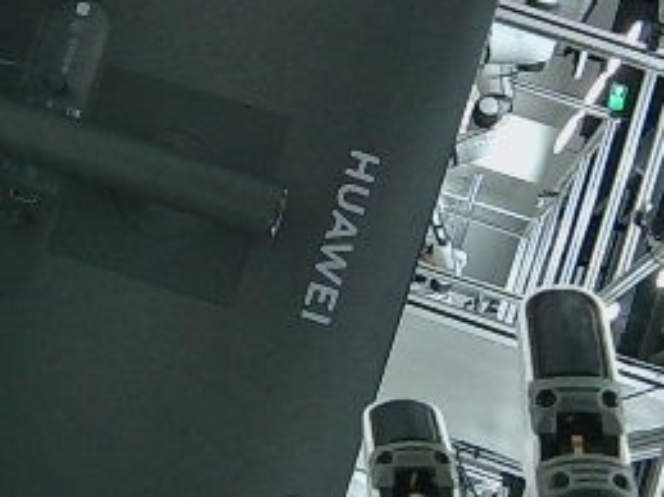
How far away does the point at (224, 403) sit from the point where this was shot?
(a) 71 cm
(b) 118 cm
a
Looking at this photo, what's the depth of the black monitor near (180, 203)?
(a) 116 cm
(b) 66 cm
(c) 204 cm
b
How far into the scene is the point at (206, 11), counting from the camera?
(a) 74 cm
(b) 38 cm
a
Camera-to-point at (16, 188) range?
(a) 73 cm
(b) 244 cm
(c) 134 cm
a
